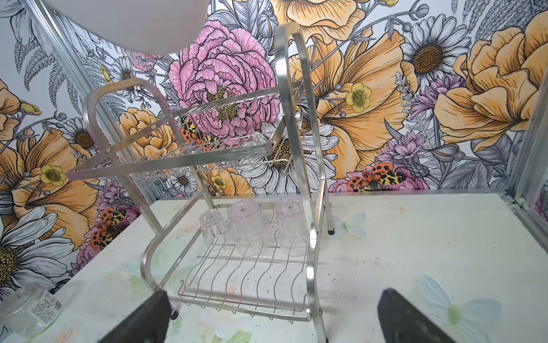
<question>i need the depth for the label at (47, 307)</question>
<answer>Around 49.8 cm</answer>
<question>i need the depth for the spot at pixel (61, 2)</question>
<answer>Around 14.5 cm</answer>
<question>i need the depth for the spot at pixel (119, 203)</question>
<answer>Around 83.3 cm</answer>
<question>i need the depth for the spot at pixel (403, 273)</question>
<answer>Around 39.8 cm</answer>
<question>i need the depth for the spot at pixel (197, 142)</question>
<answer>Around 75.2 cm</answer>
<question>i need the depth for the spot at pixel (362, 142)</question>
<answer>Around 57.9 cm</answer>
